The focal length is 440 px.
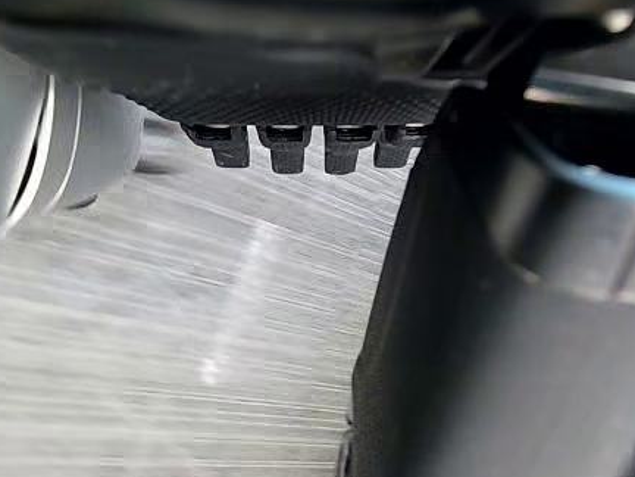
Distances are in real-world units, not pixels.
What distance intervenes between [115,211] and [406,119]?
23.79 inches

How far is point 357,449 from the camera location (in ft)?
0.23

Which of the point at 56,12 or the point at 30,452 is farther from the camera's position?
the point at 30,452

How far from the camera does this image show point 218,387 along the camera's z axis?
753 millimetres

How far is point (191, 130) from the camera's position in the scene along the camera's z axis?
0.11 m

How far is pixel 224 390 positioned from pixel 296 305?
0.20 metres

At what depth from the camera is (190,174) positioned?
0.65 metres

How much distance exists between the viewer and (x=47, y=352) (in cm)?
60.1

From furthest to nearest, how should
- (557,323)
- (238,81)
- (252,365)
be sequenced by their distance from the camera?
(252,365), (238,81), (557,323)

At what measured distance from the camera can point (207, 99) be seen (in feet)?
0.25

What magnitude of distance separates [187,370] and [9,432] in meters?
0.25

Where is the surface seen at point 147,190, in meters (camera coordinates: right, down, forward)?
(-0.246, -0.069, 0.627)

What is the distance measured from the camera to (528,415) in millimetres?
47

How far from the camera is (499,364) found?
0.148ft

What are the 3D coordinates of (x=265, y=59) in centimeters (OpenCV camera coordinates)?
(-0.7, -2.4, 5.8)

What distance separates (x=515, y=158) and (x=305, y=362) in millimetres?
836

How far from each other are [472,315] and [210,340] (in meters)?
0.73

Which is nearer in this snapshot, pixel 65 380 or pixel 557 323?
pixel 557 323

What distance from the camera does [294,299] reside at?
797 millimetres

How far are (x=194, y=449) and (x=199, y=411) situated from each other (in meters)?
0.07

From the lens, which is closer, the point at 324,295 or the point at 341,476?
the point at 341,476

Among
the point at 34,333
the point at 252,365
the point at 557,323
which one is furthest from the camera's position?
the point at 252,365

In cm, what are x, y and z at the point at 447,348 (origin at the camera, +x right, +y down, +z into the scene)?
(1.4, 1.2, 4.8)
